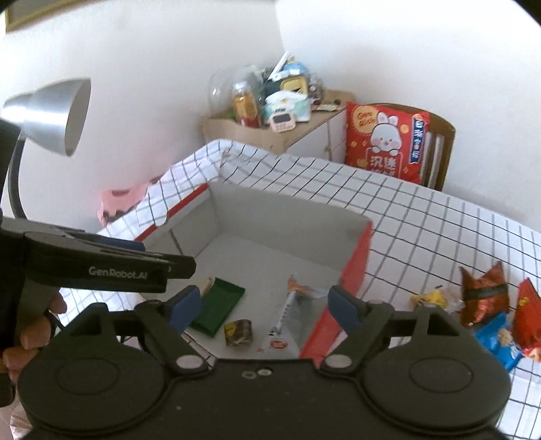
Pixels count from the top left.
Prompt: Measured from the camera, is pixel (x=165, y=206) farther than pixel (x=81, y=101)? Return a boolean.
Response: True

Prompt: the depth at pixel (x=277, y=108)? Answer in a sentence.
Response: The distance between the camera and pixel (x=277, y=108) comes out to 77.1 cm.

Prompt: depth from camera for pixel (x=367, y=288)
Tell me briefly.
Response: From the lens, pixel (x=367, y=288) is about 32.2 cm away.

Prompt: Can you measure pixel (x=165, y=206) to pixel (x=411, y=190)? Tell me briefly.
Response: The estimated distance from pixel (x=411, y=190) to pixel (x=165, y=206) is 54.1 cm.

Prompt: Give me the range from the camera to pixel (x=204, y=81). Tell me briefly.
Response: The camera sees pixel (x=204, y=81) at a depth of 75.3 cm.

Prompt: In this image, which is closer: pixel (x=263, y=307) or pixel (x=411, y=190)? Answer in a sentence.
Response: Of pixel (x=263, y=307) and pixel (x=411, y=190), the lower depth value goes to pixel (x=263, y=307).

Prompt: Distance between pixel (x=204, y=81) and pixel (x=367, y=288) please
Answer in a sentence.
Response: Taking depth into account, pixel (x=204, y=81) and pixel (x=367, y=288) are 82.0 cm apart.

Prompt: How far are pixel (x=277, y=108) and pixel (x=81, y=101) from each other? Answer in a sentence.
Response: The direct distance between pixel (x=277, y=108) and pixel (x=81, y=101) works out to 62.1 cm.

